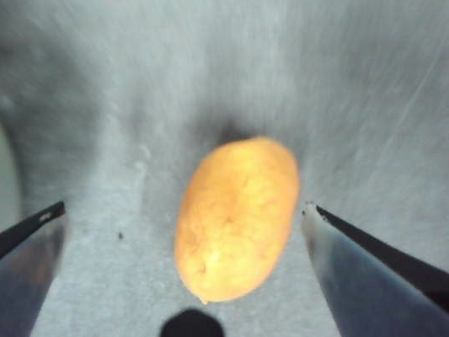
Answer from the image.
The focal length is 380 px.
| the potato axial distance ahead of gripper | 4.1 cm |
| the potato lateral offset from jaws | right: 2.5 cm |
